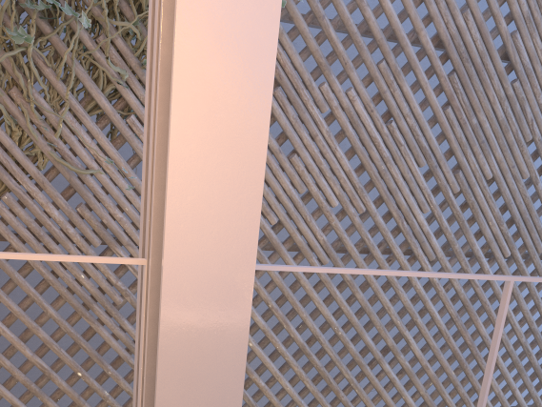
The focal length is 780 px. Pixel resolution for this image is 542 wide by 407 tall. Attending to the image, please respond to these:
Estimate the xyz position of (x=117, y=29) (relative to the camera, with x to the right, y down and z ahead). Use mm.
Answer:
(-486, -512, 2789)

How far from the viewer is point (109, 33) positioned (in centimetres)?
272

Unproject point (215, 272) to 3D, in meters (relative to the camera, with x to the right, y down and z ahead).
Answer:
(-0.08, 0.10, 1.24)

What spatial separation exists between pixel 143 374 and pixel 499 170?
101 inches

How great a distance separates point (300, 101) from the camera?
3.09 metres

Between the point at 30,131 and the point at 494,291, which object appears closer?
the point at 30,131

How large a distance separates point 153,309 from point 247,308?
6.1 inches

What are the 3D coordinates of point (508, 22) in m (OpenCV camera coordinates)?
(0.93, -0.66, 3.54)

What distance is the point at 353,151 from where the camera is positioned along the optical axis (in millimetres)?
3283

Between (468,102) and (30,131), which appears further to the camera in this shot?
(468,102)

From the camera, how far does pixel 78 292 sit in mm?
2756

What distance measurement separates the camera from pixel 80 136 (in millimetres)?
2549

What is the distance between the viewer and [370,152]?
3.25m

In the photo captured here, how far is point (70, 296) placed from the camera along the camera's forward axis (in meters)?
2.74

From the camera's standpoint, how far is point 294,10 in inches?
119

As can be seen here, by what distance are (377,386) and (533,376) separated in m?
1.01

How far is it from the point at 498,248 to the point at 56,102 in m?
1.98

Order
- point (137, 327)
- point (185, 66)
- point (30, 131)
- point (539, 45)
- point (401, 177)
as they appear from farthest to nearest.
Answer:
point (539, 45)
point (401, 177)
point (30, 131)
point (137, 327)
point (185, 66)

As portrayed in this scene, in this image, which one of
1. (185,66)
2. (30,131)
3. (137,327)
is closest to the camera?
(185,66)

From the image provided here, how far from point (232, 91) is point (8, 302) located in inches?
66.9

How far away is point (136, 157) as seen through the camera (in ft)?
9.44

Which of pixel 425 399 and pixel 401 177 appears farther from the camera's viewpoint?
pixel 425 399

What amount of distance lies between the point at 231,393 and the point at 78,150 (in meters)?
1.62
